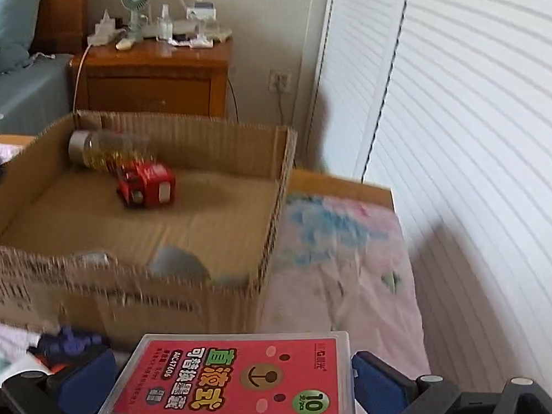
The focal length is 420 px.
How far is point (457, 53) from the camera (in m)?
0.447
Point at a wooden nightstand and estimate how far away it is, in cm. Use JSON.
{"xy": [156, 76], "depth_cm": 111.1}
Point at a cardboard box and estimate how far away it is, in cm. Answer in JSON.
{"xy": [5, 251], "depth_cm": 23.6}
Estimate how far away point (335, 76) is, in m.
1.184
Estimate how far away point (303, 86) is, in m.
1.504
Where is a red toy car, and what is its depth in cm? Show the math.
Position in the image: (147, 183)
Edge pixels: (117, 184), (175, 184)
Size in the image = 175 - 117 = 58 px
Real size ~ 5.5 cm
Distance = focal length * real size / size in the image = 420 * 5.5 / 58 = 39.8 cm
